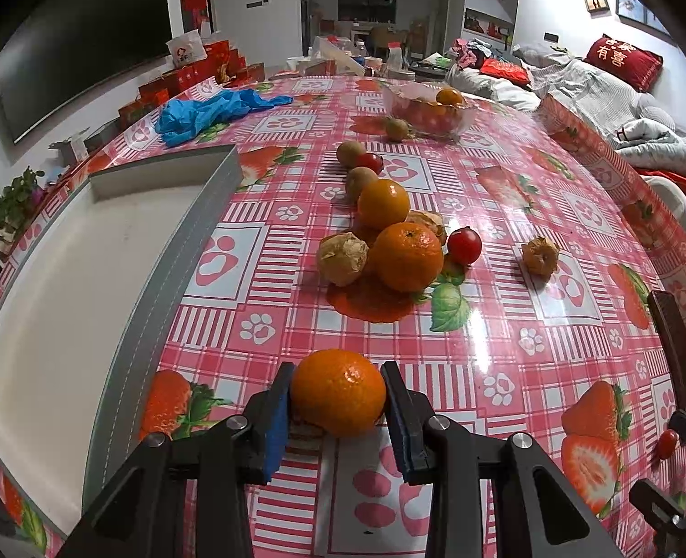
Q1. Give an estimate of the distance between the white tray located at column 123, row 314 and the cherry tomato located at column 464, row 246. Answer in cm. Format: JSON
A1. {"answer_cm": 22.2}

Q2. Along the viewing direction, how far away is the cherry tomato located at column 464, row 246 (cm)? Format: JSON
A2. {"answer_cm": 16.1}

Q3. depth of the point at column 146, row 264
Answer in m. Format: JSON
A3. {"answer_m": 0.166}

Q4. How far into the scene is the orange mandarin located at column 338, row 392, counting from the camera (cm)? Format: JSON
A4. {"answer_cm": 8.9}

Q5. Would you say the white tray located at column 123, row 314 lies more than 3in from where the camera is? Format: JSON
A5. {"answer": true}

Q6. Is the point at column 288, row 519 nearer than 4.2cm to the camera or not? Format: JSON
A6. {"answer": false}

